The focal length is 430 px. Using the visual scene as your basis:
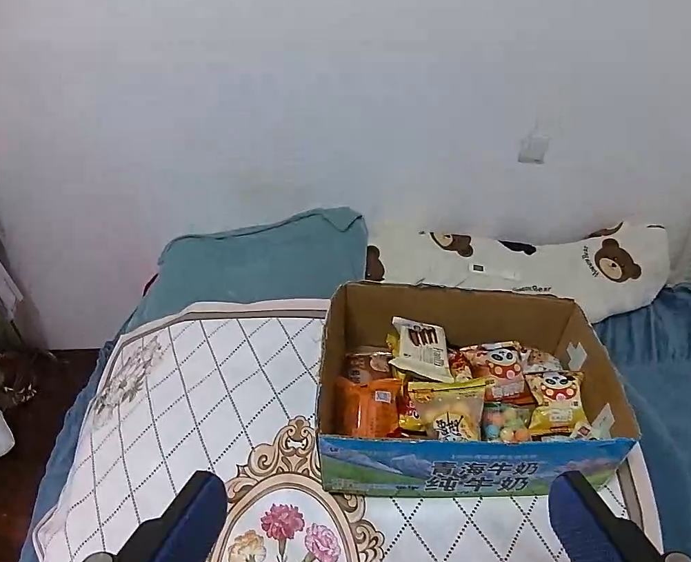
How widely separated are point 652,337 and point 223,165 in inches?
57.81

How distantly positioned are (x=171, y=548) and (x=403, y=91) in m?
1.266

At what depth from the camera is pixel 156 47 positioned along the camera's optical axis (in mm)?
1097

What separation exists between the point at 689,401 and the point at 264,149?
1.466m

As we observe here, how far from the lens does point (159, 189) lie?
1.387 meters

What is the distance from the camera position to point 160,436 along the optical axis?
19.33 inches

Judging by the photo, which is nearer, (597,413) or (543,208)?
(597,413)

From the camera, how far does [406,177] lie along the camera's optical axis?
1306 millimetres

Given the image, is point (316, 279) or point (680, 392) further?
point (316, 279)

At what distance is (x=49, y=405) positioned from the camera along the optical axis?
1648 mm

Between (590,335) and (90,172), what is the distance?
1.623 m

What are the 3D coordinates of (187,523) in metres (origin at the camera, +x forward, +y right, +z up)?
(0.082, -0.039, -0.054)

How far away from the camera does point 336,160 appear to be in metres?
1.299

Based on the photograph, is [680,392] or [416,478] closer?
[416,478]

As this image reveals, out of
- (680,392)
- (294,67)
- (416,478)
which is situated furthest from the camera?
(294,67)

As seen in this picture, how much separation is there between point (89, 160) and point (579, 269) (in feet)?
5.672

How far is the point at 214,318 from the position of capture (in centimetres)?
66.7

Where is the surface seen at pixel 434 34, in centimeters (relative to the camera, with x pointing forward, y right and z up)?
(104.6, 22.8, 71.8)

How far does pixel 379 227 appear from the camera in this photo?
54.77 inches

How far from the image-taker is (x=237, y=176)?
1349mm

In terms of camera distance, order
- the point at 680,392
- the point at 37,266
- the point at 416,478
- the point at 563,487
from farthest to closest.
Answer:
the point at 37,266
the point at 680,392
the point at 416,478
the point at 563,487

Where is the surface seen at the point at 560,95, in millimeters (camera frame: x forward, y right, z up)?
(1081, 624, 596)

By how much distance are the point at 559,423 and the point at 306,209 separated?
1111mm
